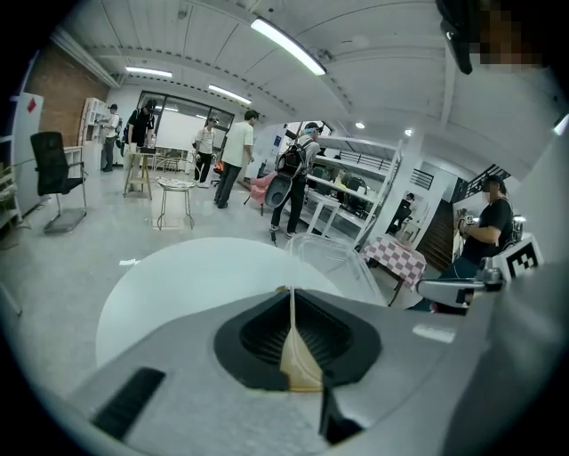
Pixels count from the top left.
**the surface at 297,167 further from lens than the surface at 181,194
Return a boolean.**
False

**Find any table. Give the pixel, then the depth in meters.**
178,285, 0.28 metres

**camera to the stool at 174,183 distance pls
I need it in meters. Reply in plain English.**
From the viewpoint of this photo, the stool at 174,183 is 1.65 metres away.

